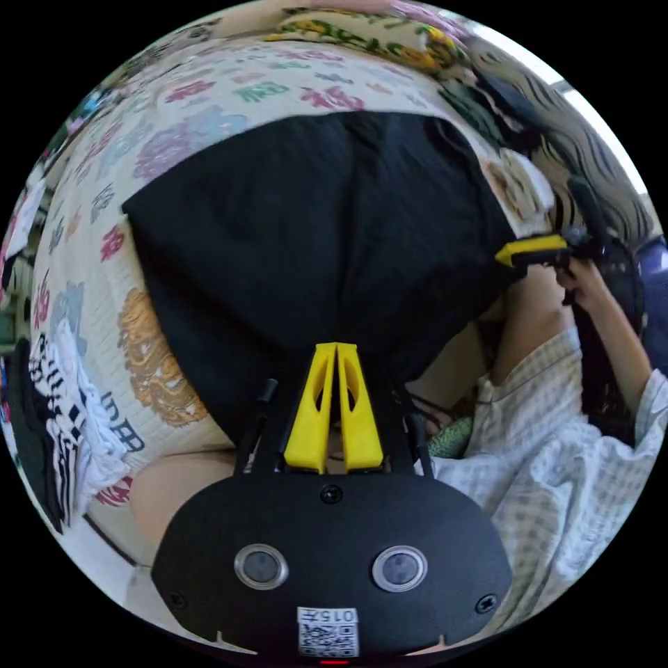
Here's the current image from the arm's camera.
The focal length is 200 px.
**When you look at this picture and think about how far things are from the camera, which would you say is nearer, the spot at 460,255 or the spot at 179,308?
[1] the spot at 460,255 [2] the spot at 179,308**
2

**When you look at this picture and think about how far things are from the camera, which would you say is nearer, the spot at 278,275 or the spot at 364,440?
[1] the spot at 278,275 [2] the spot at 364,440**
2

**When you look at this picture and think about how far things are from the camera, which would you say is nearer, the spot at 478,369 or the spot at 454,309?
[1] the spot at 454,309 [2] the spot at 478,369**
1

**What is the distance between the spot at 278,275 and the spot at 364,440, measured point to point?
[1] 164 mm [2] 328 mm**
1

**How far away does the spot at 383,270 sit from the point where this was shot?
[1] 106 mm [2] 850 mm [3] 212 mm [4] 425 mm**
3

